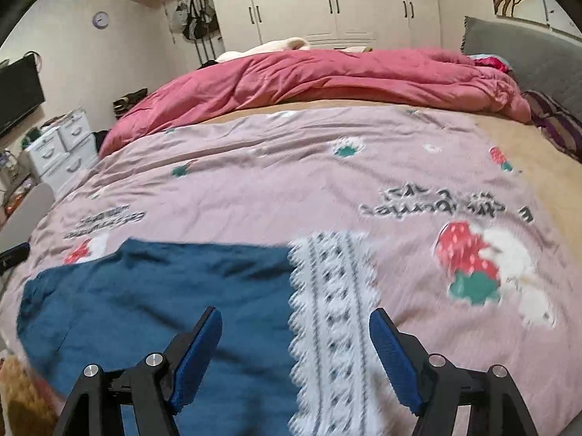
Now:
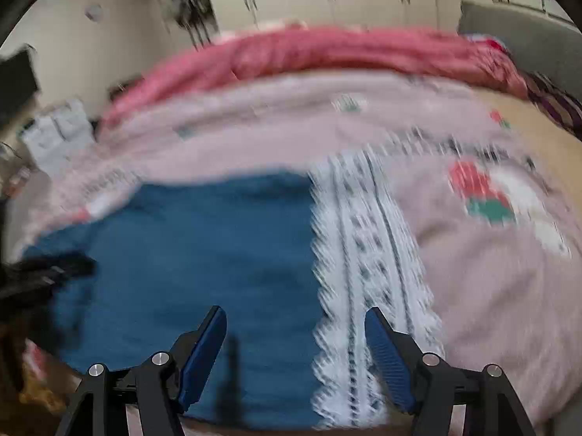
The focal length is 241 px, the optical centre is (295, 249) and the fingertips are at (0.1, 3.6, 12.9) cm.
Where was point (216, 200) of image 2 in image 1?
[201, 265]
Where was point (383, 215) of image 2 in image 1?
[358, 307]
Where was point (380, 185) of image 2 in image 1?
[359, 269]
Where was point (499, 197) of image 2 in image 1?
[487, 267]
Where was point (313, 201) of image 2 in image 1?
[292, 284]
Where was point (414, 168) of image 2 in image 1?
[401, 237]
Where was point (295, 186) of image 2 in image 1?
[274, 266]
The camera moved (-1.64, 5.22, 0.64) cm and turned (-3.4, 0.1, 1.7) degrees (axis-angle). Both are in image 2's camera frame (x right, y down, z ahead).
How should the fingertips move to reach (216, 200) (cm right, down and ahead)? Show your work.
In image 1: (201, 265)
Lens distortion: too large to triangulate
Estimated depth ≈ 22.0 cm
Right of the camera ≈ -7.6 cm
Down from the camera ≈ -4.8 cm
Offset = (right, down, depth) - fingertips = (-7.6, -4.8, 22.0) - (0.1, 3.6, 12.9) = (-7.7, -8.4, 9.1) cm
Is that point where the fingertips would close? no
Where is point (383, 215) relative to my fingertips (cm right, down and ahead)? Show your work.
In image 1: (358, 307)
Lens distortion: small
Without the rotation = (358, 307) rotated by (3.4, -0.1, -1.7) degrees = (358, 290)
Disparity in y = 290 - 215 = 75 px
Pixels from centre = 290 - 249 = 41 px
Depth = (focal length * move down - pixels from centre * move ahead) / disparity = (241 * 5.22 - 41 * 0.64) / 75 = (1258.02 - 26.24) / 75 = 1231.78 / 75 = 16.4 cm
Right of the camera ≈ 6.3 cm
Down from the camera ≈ -2.5 cm
Offset = (right, down, depth) - fingertips = (6.3, -2.5, 16.4) - (0.1, 3.6, 12.9) = (6.2, -6.1, 3.5) cm
Is that point where the fingertips would close? no
